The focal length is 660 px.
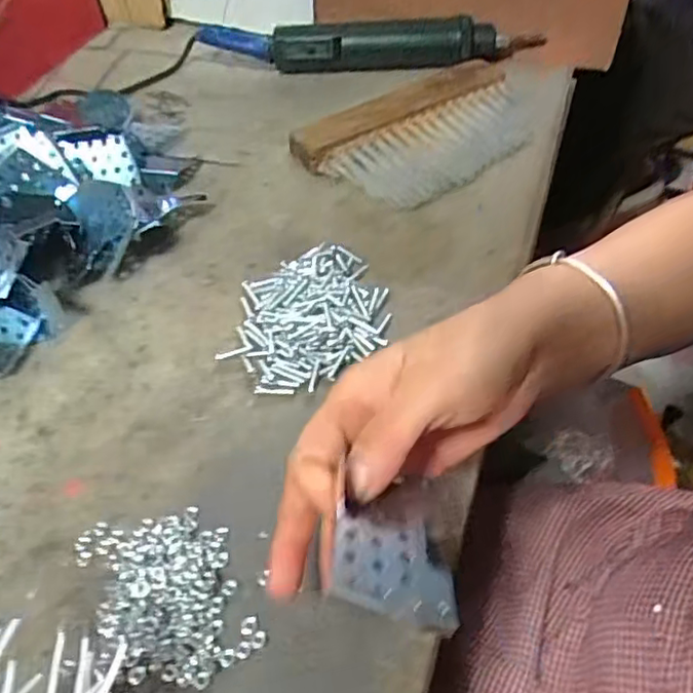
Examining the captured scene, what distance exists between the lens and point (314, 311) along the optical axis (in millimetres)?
406

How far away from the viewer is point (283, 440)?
36.7 centimetres

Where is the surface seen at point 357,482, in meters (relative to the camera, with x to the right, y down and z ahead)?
(0.004, 0.053, 0.255)

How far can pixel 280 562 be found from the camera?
273 mm

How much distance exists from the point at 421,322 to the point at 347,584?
0.221 metres

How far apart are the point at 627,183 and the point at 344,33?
2.802 feet

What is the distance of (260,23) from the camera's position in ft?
2.682

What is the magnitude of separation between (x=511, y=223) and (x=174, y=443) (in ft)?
0.912

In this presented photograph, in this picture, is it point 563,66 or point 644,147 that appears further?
point 644,147

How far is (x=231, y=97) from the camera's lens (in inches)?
23.84

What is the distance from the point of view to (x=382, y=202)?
0.496m

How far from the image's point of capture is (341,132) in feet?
1.720

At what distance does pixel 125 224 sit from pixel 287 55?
26.8cm

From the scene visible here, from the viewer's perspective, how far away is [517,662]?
0.462 meters

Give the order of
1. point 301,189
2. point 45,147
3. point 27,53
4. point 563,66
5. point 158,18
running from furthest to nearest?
point 27,53, point 158,18, point 563,66, point 301,189, point 45,147

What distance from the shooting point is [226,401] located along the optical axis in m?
0.383

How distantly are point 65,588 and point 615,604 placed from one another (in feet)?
1.054

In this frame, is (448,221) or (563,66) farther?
(563,66)

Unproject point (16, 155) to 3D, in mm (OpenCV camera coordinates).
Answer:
(-219, -127, 437)

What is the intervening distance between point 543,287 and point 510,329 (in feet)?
0.148

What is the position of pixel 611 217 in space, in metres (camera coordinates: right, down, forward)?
(0.525, -0.257, 1.303)

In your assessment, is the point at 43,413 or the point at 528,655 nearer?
the point at 43,413

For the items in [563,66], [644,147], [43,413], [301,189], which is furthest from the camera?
[644,147]
